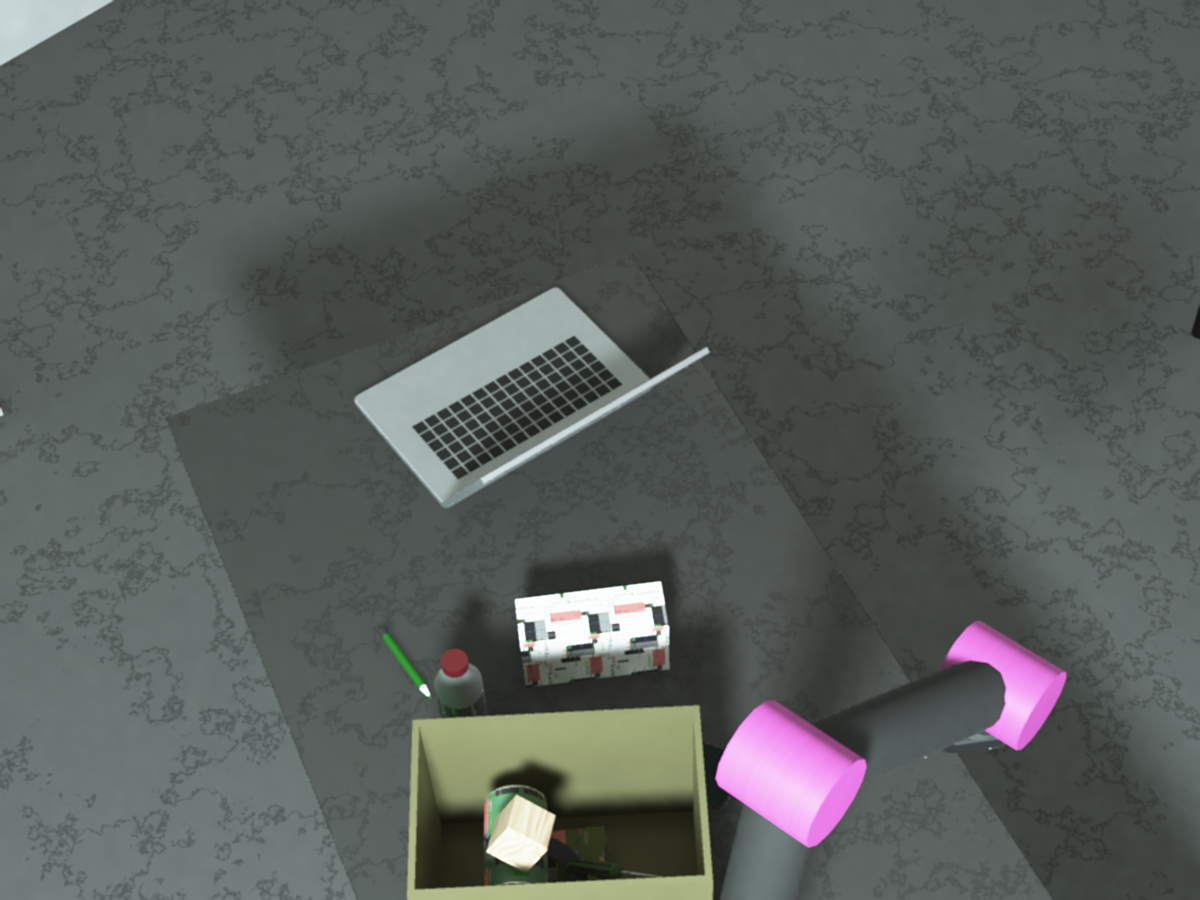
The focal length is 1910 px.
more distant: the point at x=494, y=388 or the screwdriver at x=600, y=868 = The point at x=494, y=388.
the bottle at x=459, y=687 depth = 2.14 m.
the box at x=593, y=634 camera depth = 2.21 m.
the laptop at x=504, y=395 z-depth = 2.54 m.
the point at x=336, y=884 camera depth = 2.94 m.
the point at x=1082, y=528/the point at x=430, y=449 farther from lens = The point at x=1082, y=528.
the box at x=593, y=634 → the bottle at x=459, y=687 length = 0.17 m.
